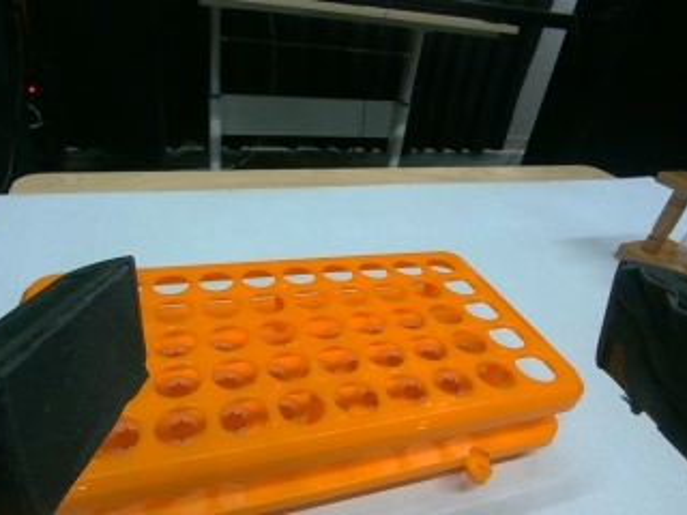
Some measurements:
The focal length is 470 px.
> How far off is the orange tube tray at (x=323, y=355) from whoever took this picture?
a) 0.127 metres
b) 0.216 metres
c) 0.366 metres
b
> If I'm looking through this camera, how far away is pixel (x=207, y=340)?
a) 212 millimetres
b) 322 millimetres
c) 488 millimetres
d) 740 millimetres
a
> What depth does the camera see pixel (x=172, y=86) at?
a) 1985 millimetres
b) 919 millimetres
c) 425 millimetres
a
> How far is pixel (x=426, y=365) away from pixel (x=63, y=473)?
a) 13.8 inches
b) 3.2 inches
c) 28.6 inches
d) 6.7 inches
d
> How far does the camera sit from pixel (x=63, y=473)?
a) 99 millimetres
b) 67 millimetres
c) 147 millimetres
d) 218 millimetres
b
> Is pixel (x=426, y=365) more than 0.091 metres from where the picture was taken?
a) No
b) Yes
b
